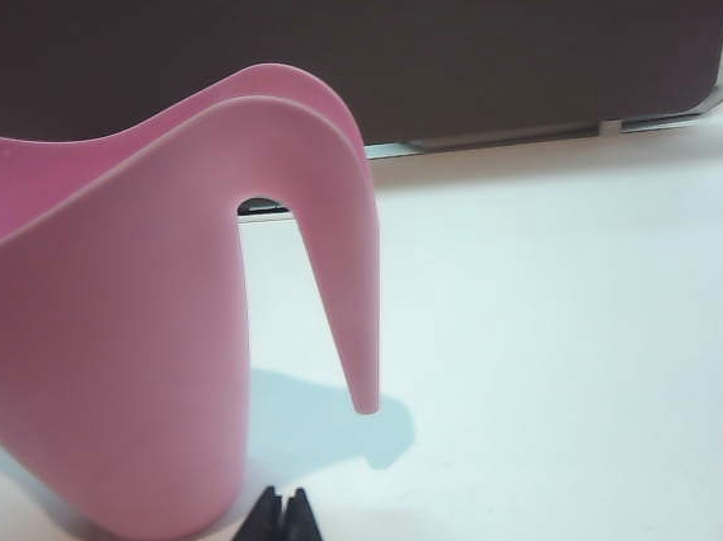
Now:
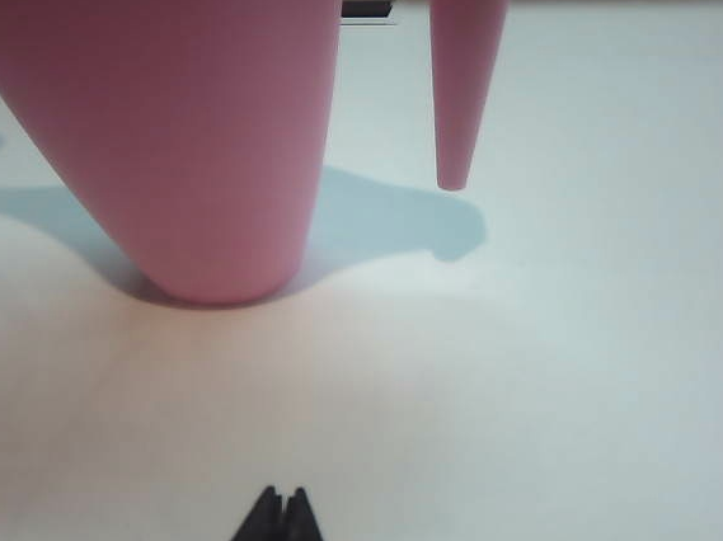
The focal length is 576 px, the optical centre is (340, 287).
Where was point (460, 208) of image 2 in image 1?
[390, 407]
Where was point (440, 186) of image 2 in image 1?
[356, 408]
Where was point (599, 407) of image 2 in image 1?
out of view
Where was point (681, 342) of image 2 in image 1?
[594, 537]
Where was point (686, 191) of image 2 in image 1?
[588, 369]
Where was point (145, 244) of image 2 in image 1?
[89, 502]
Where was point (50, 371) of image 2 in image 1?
out of view
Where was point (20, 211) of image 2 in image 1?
out of view
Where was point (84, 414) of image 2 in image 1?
out of view
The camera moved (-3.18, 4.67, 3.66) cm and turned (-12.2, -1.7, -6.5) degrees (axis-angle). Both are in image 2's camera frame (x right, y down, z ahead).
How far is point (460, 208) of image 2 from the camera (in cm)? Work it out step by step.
Match in image 1: (390, 407)
Lens distortion: small
Without the rotation = (390, 407) rotated by (12.2, 1.7, 6.5) degrees = (399, 289)
Shift in y = 289 - 208 = 81 px
Pixels from centre = 289 - 287 = 2 px
Depth = (focal length * move down - pixels from centre * move ahead) / shift = (576 * 4.67 - 2 * 3.66) / 81 = (2689.92 - 7.32) / 81 = 2682.6 / 81 = 33.1 cm
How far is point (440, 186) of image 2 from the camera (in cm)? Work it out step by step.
Match in image 1: (356, 408)
Lens distortion: small
Without the rotation = (356, 408) rotated by (12.2, 1.7, 6.5) degrees = (366, 286)
Shift in y = 286 - 186 = 100 px
Pixels from centre = 286 - 287 = -1 px
Depth = (focal length * move down - pixels from centre * move ahead) / shift = (576 * 4.67 - (-1) * 3.66) / 100 = (2689.92 - (-3.66)) / 100 = 2693.58 / 100 = 26.9 cm
